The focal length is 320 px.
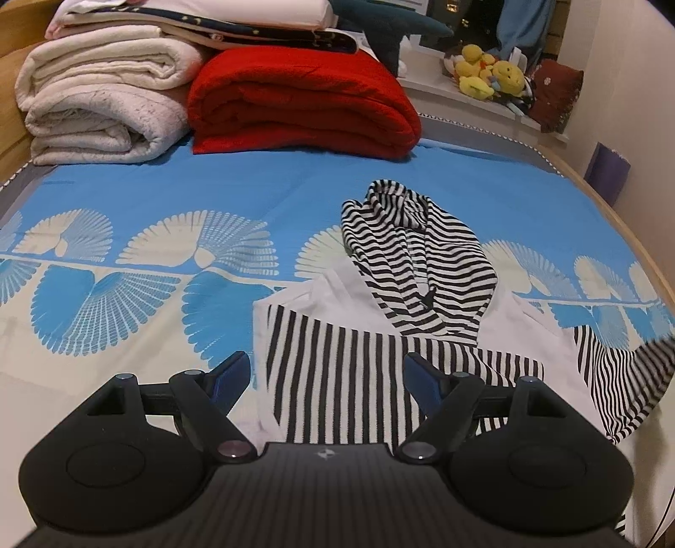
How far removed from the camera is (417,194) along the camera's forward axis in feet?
1.919

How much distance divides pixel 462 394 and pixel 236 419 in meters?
0.266

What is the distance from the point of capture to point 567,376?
358 millimetres

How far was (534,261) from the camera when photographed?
543 mm

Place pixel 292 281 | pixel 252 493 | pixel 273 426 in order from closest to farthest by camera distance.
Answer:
pixel 252 493, pixel 273 426, pixel 292 281

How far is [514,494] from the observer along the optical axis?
41mm

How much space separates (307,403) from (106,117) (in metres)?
0.766

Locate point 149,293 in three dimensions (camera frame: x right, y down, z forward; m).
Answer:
(-0.244, 0.015, 0.376)

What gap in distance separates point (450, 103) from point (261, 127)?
835 mm

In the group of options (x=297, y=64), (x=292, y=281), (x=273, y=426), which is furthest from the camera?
(x=297, y=64)

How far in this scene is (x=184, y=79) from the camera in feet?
1.851

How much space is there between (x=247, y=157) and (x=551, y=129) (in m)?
1.342

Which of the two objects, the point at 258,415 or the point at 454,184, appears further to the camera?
the point at 454,184

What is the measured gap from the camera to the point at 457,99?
3.382 feet

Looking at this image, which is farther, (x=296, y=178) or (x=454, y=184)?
(x=454, y=184)

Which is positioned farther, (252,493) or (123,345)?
(123,345)

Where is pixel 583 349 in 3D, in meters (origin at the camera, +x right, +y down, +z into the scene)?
(0.400, 0.107, 0.367)

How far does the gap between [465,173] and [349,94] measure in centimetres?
38.9

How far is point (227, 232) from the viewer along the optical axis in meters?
0.478

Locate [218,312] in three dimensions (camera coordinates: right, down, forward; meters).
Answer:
(-0.138, 0.037, 0.373)

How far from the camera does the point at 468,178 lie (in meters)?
0.746

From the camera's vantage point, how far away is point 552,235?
63.0 centimetres

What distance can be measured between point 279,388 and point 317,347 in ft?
0.214
